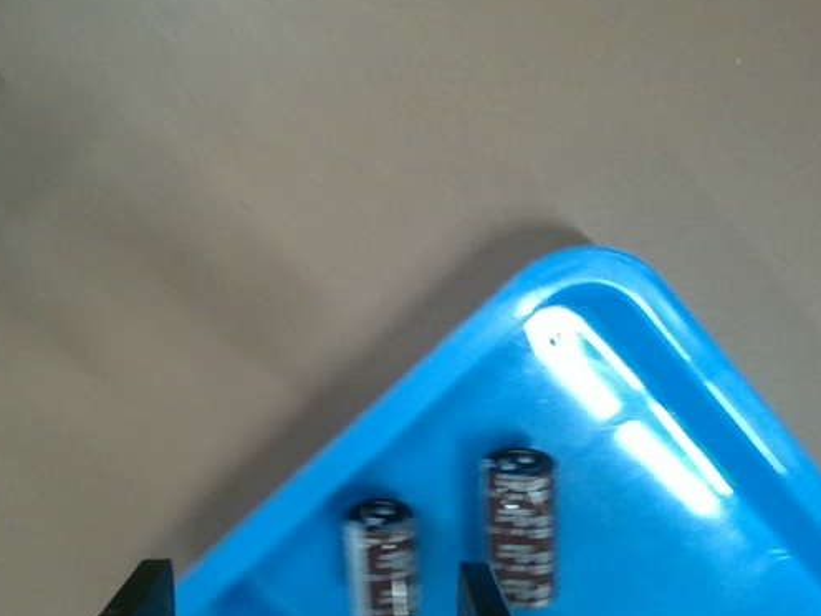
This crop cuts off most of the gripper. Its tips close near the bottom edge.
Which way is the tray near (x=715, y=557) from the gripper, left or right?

Right.

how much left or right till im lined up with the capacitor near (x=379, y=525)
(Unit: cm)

2.0cm right.

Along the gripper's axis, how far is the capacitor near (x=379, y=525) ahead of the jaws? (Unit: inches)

About 3.7in.

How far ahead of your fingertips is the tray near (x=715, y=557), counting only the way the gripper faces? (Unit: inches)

About 4.8in.

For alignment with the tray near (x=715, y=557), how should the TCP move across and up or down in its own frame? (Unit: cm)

17.4cm right; 3.5cm down.

